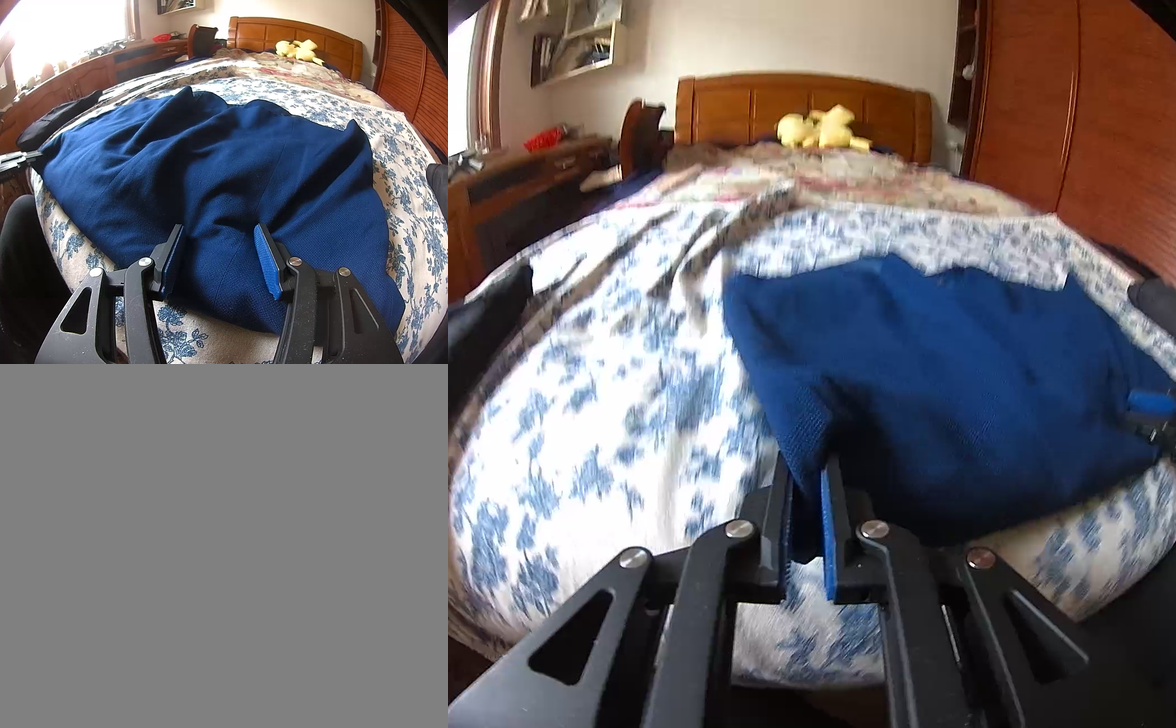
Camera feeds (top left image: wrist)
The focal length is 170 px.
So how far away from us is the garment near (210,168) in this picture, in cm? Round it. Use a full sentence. The garment near (210,168) has a depth from the camera of 16 cm.
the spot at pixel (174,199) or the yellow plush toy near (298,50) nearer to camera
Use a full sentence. Of the spot at pixel (174,199) and the yellow plush toy near (298,50), the camera is closer to the spot at pixel (174,199).
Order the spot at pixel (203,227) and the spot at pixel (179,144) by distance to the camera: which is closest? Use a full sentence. Of the spot at pixel (179,144) and the spot at pixel (203,227), the one nearer the lens is the spot at pixel (203,227).
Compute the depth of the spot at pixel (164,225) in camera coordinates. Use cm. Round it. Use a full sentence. From the viewpoint of this photo, the spot at pixel (164,225) is 12 cm away.
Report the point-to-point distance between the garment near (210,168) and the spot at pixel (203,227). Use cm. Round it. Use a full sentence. A string stretched from the garment near (210,168) to the spot at pixel (203,227) would measure 6 cm.
